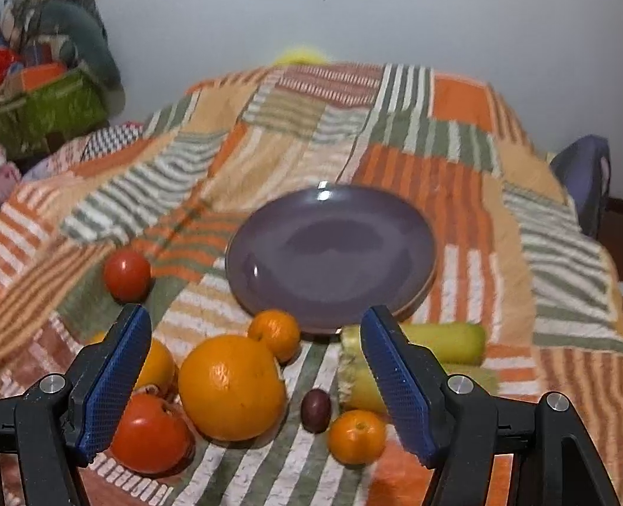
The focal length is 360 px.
- How far from the camera would you say the bed at (323, 160) is in m?
- About 0.480m from the camera.
- Is the purple plate at (332, 264) at a shallower depth than the dark plum at (315, 410)?
- no
- Between pixel (118, 179) and pixel (268, 289), which is at greater depth?
- It would be pixel (118, 179).
- Is pixel (112, 285) at less than 0.7m from the camera?
- yes
- i need the depth for pixel (425, 10)
(in m)
- That's 1.057m.
- In three-dimensional space, how far apart are the dark plum at (315, 410) and the purple plate at (332, 264) in m?
- Around 0.155m, point to point.
- how far is pixel (425, 10) from the bed at (323, 160) in real life
(in m)
- My estimate is 1.025m.
